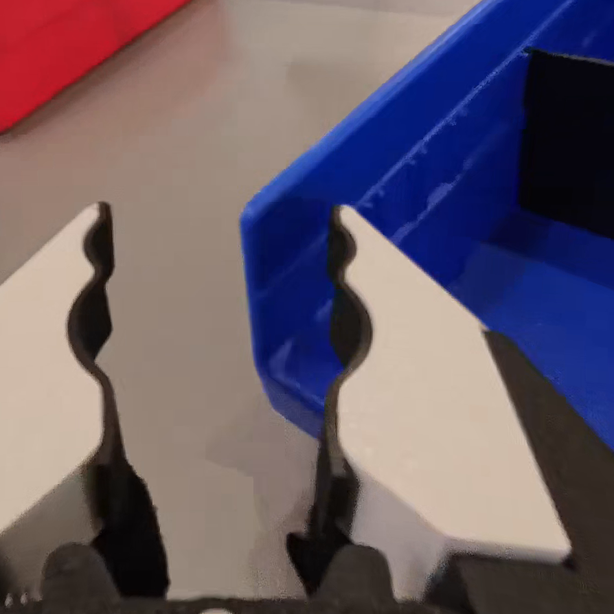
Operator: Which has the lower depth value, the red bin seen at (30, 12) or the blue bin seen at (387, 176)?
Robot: That would be the blue bin.
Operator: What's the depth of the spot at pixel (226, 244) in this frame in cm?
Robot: I'd say 27.9 centimeters.
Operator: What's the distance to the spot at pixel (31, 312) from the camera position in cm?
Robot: About 9.0 centimeters from the camera.
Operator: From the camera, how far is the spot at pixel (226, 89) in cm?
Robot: That's 37.4 centimeters.
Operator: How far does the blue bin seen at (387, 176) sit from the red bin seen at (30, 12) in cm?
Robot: Roughly 33.2 centimeters in a straight line.
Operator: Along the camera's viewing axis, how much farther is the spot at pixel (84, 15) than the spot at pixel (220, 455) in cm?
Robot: Close to 18.2 centimeters.
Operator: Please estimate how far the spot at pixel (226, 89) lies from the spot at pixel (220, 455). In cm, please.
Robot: Roughly 26.7 centimeters in a straight line.
